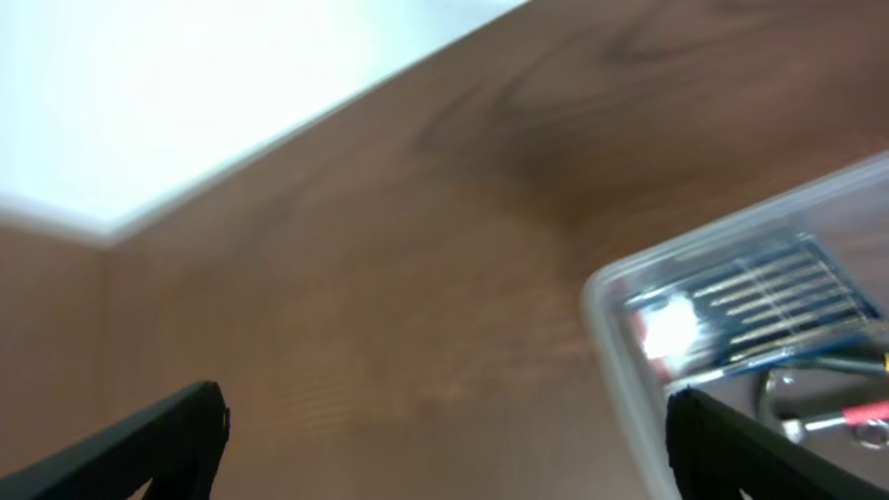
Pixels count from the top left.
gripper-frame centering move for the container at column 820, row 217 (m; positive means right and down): 0.259, 0.044
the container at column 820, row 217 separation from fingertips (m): 0.342
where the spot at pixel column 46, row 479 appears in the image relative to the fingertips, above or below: below
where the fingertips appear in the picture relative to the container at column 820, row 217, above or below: below
